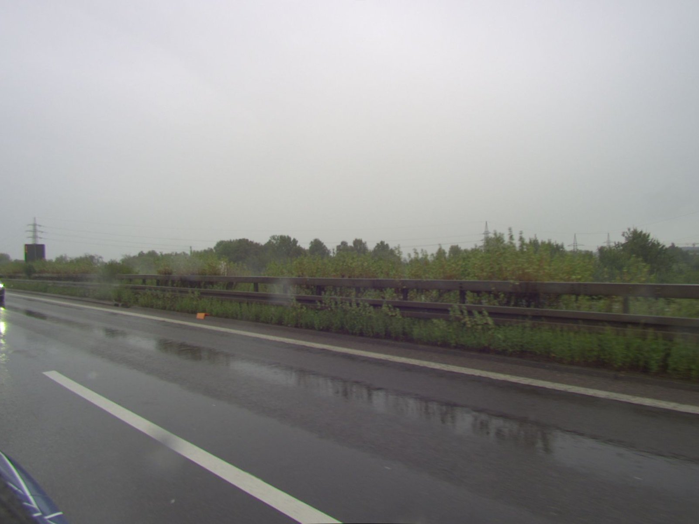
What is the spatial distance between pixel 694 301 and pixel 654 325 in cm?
144

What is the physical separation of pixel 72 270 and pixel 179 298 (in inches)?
536

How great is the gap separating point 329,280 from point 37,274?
27585 mm

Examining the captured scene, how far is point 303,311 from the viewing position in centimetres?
1055

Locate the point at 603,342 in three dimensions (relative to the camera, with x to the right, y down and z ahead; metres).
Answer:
(3.53, 1.08, 5.94)

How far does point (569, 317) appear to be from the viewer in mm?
6397

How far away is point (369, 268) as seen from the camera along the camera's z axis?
1201 centimetres

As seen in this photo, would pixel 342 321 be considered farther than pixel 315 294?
No

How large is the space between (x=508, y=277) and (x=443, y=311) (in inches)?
53.6

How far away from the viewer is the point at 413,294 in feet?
32.0

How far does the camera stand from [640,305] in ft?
24.4

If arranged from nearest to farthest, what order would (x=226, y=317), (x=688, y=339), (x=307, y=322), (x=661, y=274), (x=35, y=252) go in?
1. (x=688, y=339)
2. (x=661, y=274)
3. (x=307, y=322)
4. (x=226, y=317)
5. (x=35, y=252)

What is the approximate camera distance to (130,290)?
17945mm

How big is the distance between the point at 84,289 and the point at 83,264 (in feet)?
5.51

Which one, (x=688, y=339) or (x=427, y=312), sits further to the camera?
(x=427, y=312)

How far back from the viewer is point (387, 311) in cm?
839

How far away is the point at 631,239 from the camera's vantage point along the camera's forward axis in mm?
39204

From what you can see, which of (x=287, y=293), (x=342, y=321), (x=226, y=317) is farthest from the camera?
(x=226, y=317)

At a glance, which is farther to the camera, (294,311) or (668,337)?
(294,311)

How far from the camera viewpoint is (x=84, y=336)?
23210 mm

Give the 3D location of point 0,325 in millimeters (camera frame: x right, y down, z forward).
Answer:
(-9427, 1688, 12121)

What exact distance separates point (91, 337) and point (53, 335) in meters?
15.2

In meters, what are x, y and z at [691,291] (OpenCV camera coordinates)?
(4.48, 0.38, 5.56)
